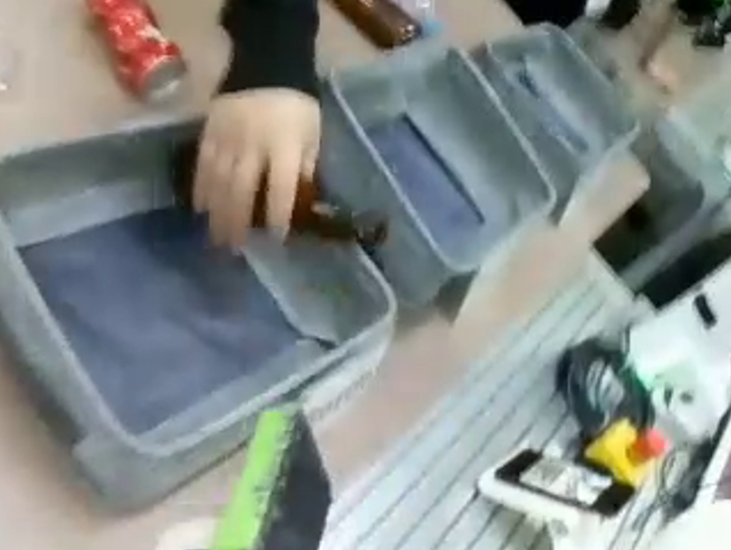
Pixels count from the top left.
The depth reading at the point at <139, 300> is 61.3 centimeters.
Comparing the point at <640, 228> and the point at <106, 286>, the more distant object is the point at <640, 228>.
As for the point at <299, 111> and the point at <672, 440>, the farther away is the point at <672, 440>.
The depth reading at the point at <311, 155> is 62.4 centimeters.
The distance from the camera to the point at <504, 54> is 116.7 centimeters.
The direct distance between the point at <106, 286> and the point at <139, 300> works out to 2.7 centimeters.
